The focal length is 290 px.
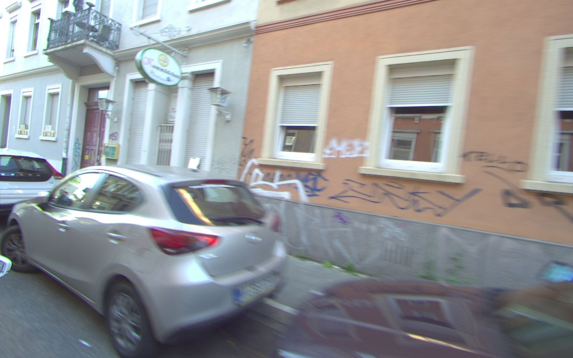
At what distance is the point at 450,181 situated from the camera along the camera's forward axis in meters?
4.41

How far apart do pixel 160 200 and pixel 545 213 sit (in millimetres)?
4681

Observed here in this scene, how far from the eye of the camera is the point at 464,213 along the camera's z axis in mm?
4343

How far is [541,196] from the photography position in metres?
3.88

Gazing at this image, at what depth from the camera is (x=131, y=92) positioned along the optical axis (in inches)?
356

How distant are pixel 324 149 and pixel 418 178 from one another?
5.67ft

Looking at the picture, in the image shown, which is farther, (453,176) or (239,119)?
(239,119)

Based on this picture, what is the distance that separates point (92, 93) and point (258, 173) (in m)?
8.72

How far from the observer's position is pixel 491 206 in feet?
13.7

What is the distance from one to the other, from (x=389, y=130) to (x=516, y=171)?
1954 mm

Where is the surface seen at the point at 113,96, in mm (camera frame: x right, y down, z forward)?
(-5513, -2768, 9333)

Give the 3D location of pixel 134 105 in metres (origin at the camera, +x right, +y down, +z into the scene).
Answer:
(-4.71, -2.40, 9.04)

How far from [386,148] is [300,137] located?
10.1ft

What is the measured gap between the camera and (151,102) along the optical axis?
831cm

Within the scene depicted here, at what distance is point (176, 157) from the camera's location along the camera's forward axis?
7674 mm

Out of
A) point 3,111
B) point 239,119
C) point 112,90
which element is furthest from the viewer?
point 3,111

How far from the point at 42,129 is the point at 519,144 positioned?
50.6 feet

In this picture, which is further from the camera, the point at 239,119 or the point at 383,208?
the point at 239,119

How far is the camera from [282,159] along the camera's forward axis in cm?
630

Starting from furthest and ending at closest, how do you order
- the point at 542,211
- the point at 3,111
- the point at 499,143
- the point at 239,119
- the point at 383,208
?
the point at 3,111 → the point at 239,119 → the point at 383,208 → the point at 499,143 → the point at 542,211

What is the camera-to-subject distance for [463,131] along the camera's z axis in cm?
438

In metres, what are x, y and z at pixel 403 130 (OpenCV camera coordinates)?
(3.28, -1.55, 8.34)

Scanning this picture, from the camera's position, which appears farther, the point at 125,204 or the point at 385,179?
the point at 385,179
